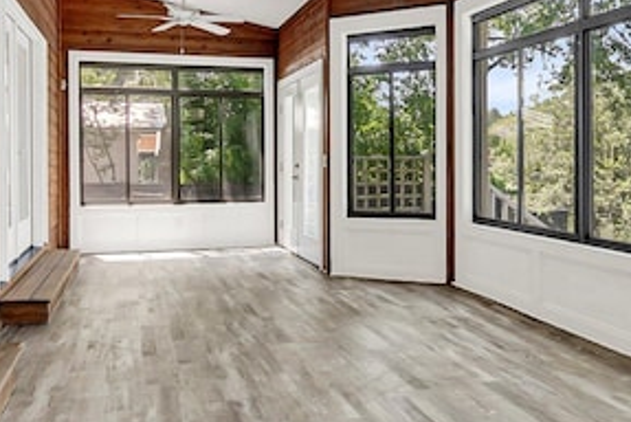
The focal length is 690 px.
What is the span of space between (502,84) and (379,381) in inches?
121

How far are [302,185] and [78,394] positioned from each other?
17.1 feet

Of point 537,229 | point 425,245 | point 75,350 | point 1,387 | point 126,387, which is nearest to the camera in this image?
point 1,387

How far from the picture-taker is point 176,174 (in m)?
9.19

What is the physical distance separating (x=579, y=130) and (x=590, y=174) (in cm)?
34

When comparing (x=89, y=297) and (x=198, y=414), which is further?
(x=89, y=297)

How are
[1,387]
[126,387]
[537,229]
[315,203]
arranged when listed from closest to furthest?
[1,387] < [126,387] < [537,229] < [315,203]

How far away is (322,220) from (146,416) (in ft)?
13.9

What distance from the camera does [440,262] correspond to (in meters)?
6.68

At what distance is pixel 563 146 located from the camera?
16.7 ft

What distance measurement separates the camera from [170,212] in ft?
30.1

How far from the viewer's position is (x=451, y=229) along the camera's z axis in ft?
21.6

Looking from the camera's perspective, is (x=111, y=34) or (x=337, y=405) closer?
(x=337, y=405)

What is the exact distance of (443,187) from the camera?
6606mm

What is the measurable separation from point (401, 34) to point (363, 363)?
3.73m

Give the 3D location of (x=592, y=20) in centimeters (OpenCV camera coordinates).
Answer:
(195, -134, 468)

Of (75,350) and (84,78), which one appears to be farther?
(84,78)

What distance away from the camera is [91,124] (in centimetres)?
886

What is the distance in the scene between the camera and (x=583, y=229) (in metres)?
4.86

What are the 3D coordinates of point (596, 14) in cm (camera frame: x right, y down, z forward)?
(197, -138, 464)

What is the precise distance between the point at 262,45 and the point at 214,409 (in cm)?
669

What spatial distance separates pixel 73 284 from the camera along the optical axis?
683 cm

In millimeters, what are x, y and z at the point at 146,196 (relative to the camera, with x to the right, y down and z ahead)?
(-2218, -213, 9105)
